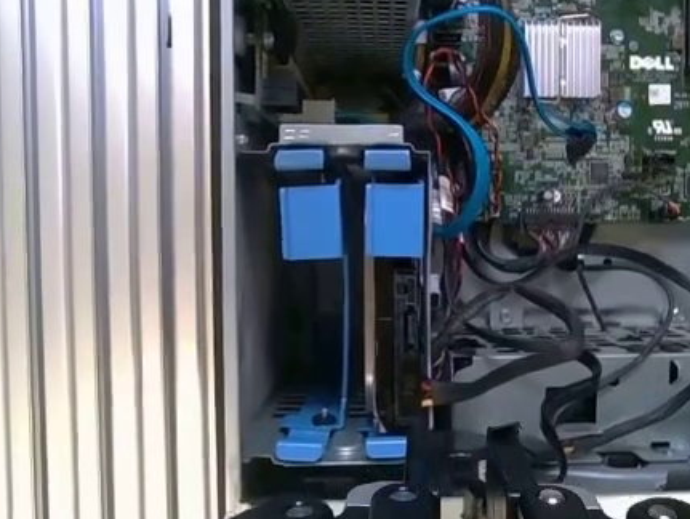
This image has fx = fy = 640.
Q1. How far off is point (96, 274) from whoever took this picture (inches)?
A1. I'd say 15 in.

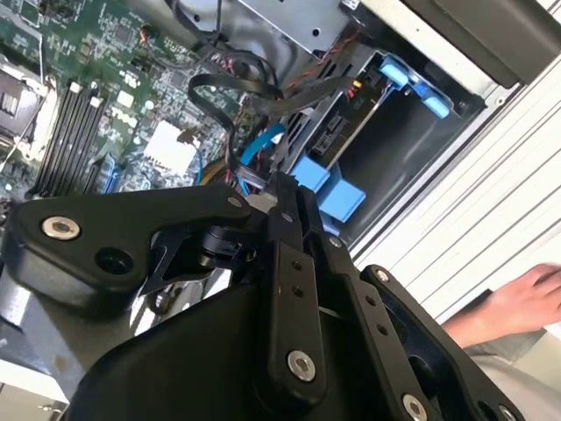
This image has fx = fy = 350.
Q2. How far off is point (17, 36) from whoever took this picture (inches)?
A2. I'd say 12 in.

